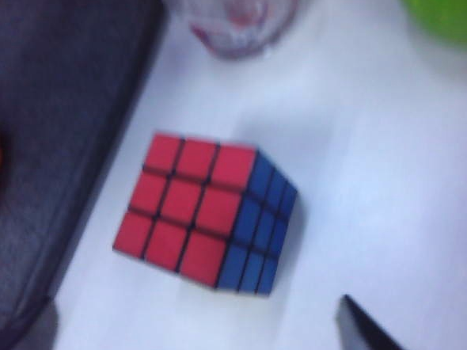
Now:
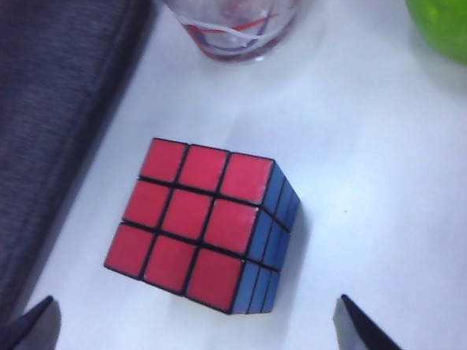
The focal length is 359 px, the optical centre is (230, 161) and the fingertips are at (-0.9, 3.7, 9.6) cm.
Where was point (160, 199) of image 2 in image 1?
[159, 188]
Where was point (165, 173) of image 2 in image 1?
[164, 165]
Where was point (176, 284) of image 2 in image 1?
[171, 263]
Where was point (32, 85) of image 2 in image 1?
[59, 91]
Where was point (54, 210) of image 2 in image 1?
[80, 203]
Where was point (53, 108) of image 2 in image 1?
[77, 111]
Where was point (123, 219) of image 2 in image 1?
[129, 207]
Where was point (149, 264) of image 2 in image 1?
[149, 246]
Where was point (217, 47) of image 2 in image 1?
[222, 47]
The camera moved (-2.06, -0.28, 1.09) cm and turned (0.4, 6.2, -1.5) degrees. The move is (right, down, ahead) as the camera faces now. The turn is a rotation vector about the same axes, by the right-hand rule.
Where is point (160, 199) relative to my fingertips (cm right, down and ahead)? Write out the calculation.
In image 1: (159, 188)
Lens distortion: small
Corrected for the turn = (159, 188) rotated by (-0.4, -6.2, 1.5) degrees = (117, 189)
Shift in x = 117 - 160 = -43 px
Pixels from centre = 117 - 230 = -113 px
Depth = (focal length * move right - pixels from centre * move ahead) / shift = (359 * (-2.06) - (-113) * 1.09) / (-43) = (-739.54 - (-123.17)) / (-43) = -616.37 / (-43) = 14.3 cm
Right of the camera = (x - centre x) * depth / focal length = (160 - 230) * 14.3 / 359 = -2.8 cm
Down from the camera = (y - centre y) * depth / focal length = (199 - 161) * 14.3 / 359 = 1.5 cm
Offset = (right, down, depth) - fingertips = (-2.8, 1.5, 14.3) - (-0.9, 3.7, 9.6) = (-1.9, -2.2, 4.7) cm
Between the fingers? no
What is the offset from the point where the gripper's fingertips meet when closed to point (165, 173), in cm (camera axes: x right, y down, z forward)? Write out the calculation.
In image 1: (164, 165)
Lens distortion: small
Corrected for the turn = (164, 165) rotated by (-0.4, -6.2, 1.5) degrees = (123, 165)
Shift in x = 123 - 165 = -42 px
Pixels from centre = 123 - 230 = -107 px
Depth = (focal length * move right - pixels from centre * move ahead) / shift = (359 * (-2.06) - (-107) * 1.09) / (-42) = (-739.54 - (-116.63)) / (-42) = -622.91 / (-42) = 14.8 cm
Right of the camera = (x - centre x) * depth / focal length = (165 - 230) * 14.8 / 359 = -2.7 cm
Down from the camera = (y - centre y) * depth / focal length = (173 - 161) * 14.8 / 359 = 0.5 cm
Offset = (right, down, depth) - fingertips = (-2.7, 0.5, 14.8) - (-0.9, 3.7, 9.6) = (-1.8, -3.2, 5.2) cm
Between the fingers? no
